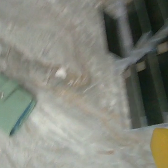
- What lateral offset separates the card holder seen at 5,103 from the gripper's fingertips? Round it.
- 0.12 m left.
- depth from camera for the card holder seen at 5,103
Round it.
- Around 0.35 m.
